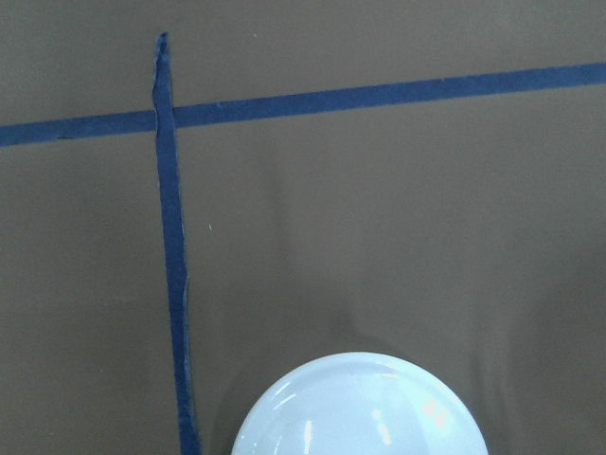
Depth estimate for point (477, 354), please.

19.6 centimetres

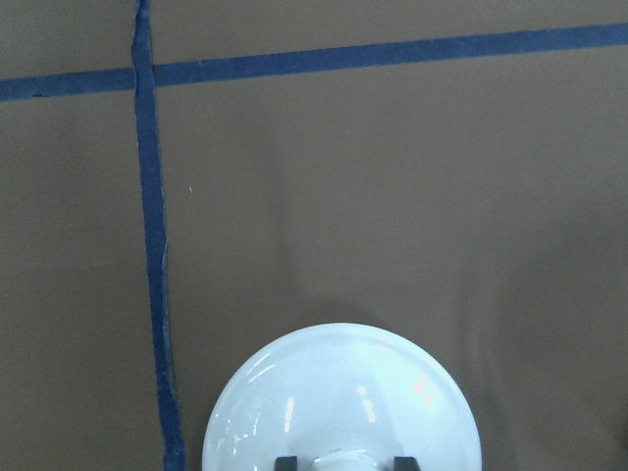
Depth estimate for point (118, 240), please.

20.1 centimetres

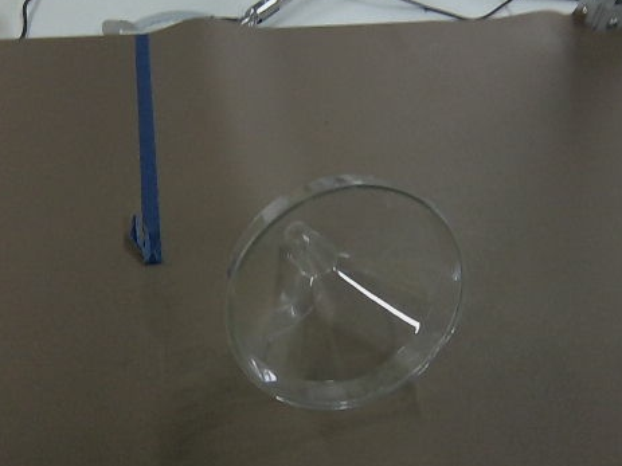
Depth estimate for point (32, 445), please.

28.4 centimetres

